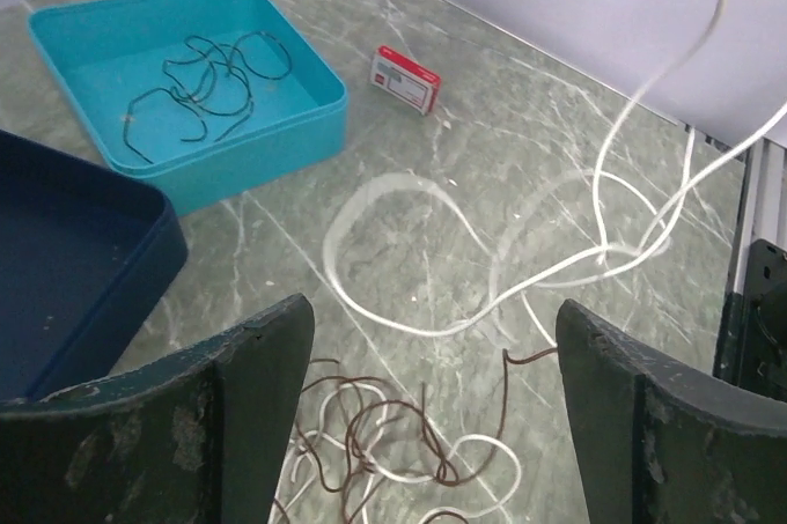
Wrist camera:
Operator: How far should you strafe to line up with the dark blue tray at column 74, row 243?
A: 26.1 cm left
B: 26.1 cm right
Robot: A
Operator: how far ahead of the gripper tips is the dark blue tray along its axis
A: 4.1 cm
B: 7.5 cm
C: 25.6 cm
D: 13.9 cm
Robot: D
